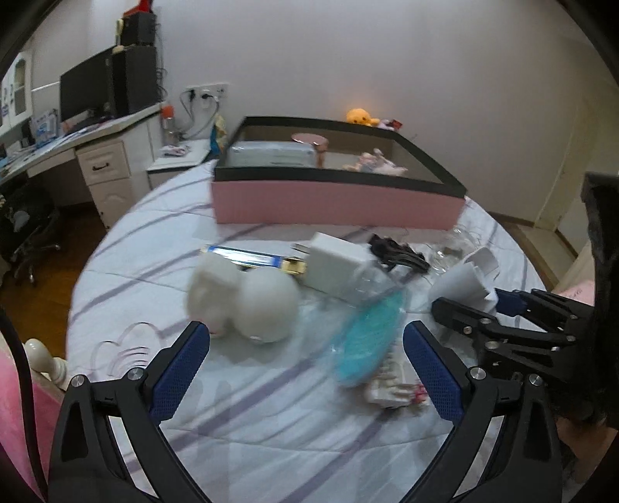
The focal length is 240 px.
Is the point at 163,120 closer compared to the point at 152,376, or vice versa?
the point at 152,376

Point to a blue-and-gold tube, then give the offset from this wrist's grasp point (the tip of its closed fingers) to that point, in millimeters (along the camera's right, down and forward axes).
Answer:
(252,257), offset (-37, -33, 40)

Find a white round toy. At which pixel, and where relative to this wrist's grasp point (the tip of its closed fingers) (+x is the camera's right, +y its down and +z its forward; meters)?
(247, 305), offset (-0.029, -0.008, -0.010)

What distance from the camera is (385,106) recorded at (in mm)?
1161

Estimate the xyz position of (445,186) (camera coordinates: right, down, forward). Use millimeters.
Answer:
(150, -73, 213)

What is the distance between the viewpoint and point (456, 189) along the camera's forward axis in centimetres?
21.6

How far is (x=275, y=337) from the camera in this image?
127mm

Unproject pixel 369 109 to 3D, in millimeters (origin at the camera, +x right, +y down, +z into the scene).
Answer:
(383, -853, 1172)

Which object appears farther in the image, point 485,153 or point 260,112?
point 485,153

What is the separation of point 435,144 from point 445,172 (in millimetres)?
1454

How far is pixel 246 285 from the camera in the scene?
12.5 centimetres

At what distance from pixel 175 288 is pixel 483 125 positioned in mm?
2032

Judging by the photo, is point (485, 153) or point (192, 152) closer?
point (192, 152)

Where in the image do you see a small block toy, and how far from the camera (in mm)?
(394, 391), 101 mm

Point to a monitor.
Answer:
(89, 96)

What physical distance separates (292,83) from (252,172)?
1.207 meters

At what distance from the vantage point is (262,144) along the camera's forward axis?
218 mm

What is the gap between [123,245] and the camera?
0.590 feet

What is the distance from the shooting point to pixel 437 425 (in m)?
0.098

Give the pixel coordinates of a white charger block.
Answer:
[336, 259]

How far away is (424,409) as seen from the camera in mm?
107

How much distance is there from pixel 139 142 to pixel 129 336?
1.093 metres
